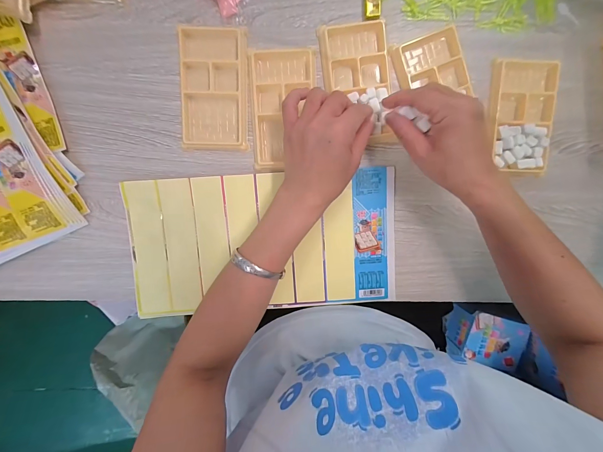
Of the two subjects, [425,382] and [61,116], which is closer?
[425,382]

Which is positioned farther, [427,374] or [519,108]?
[519,108]

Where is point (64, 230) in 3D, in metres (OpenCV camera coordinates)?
(-0.290, 0.006, 0.347)

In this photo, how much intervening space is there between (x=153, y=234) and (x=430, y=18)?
16.77 inches

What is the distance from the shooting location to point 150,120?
34.5 cm

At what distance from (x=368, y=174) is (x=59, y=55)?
1.296ft

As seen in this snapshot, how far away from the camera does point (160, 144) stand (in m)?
0.349

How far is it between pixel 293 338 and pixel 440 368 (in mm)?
169

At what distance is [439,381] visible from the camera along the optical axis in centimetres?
22.7

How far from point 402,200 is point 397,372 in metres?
0.201

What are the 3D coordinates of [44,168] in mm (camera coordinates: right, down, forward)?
(-302, -67, 334)

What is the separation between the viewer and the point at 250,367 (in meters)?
0.355

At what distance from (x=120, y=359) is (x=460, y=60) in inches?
47.87

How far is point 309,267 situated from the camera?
0.368 m

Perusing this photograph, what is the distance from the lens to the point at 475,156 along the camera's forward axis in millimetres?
264

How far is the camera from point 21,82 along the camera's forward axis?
1.091 ft

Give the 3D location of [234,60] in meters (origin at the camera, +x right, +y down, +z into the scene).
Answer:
(-0.078, -0.193, 0.331)

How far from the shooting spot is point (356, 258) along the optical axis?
1.204 feet

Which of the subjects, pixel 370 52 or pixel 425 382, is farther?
pixel 370 52

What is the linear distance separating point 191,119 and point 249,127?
6.9 centimetres

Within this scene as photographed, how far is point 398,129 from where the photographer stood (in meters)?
0.293
